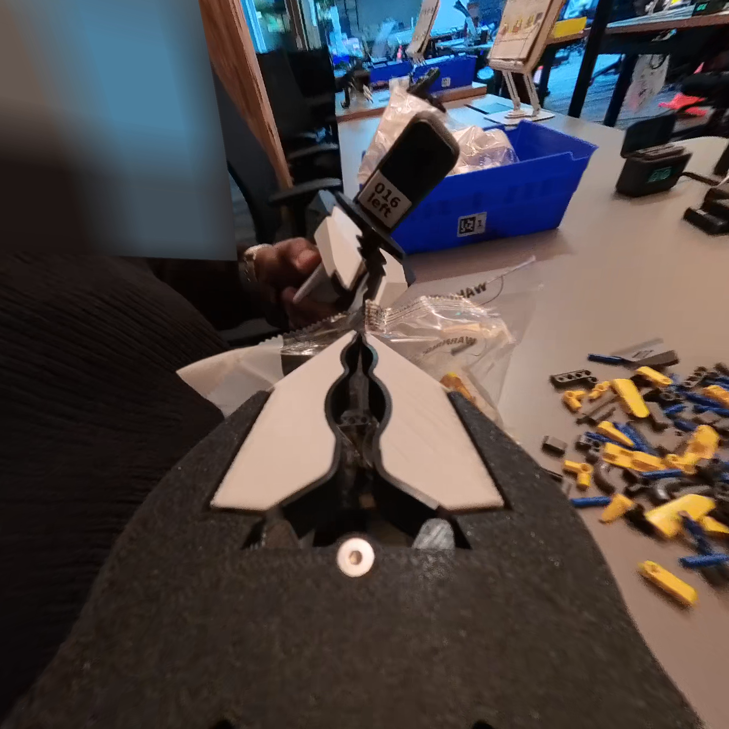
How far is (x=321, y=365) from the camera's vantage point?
0.356 ft

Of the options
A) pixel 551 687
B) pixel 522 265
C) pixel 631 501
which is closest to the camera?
pixel 551 687

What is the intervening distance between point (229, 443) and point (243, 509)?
2.0 centimetres

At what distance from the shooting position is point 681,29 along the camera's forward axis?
1.629m

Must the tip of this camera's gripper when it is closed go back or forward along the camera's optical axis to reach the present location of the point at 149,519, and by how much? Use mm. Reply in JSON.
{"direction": "back", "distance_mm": 91}

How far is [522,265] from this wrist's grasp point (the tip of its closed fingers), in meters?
0.351

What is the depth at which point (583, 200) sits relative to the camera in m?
0.512

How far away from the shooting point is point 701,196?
46.5 cm

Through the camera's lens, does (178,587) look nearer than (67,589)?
Yes

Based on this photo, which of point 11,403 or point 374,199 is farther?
point 374,199

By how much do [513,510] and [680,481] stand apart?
23.1cm

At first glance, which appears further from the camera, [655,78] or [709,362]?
[655,78]

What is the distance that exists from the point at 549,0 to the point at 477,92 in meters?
0.770

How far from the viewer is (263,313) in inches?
12.82

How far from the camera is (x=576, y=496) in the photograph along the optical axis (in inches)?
8.28

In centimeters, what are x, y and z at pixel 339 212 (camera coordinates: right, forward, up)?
(-1.7, 20.6, 10.2)

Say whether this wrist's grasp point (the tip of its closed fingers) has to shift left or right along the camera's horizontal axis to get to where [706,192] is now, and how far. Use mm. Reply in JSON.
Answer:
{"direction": "right", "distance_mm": 491}

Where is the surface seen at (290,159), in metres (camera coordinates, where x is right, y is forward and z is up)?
(-0.315, 1.306, 0.874)

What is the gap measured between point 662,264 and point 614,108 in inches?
127.72

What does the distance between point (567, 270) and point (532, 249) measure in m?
0.065

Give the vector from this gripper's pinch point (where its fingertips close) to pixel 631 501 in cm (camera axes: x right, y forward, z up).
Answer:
(17.3, 4.6, -10.3)

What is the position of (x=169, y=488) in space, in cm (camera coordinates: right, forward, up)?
(-4.3, 6.7, -2.7)

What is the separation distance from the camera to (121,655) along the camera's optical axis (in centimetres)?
4.2

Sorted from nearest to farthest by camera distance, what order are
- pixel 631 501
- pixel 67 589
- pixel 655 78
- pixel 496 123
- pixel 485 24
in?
pixel 67 589, pixel 631 501, pixel 496 123, pixel 655 78, pixel 485 24

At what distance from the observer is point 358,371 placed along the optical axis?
0.137m

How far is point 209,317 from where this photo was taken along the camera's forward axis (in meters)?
0.360

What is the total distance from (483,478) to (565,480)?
0.190 meters
